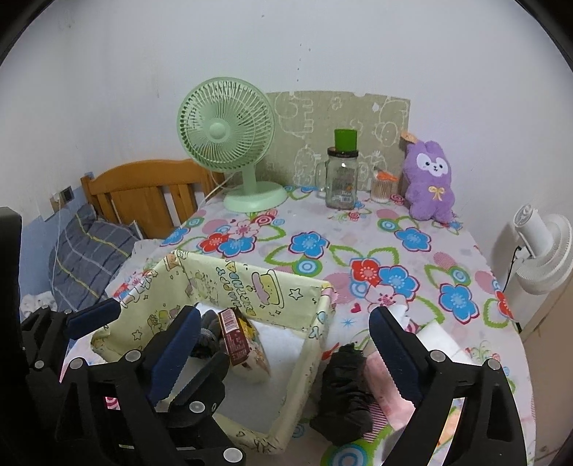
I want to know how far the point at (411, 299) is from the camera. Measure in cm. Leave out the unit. 28.8
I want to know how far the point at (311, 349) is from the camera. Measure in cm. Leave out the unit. 14.7
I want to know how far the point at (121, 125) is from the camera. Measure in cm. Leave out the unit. 68.0
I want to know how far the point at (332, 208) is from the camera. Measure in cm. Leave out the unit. 53.8
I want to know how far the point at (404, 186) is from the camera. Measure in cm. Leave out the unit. 57.6
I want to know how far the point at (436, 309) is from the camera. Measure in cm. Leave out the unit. 26.5
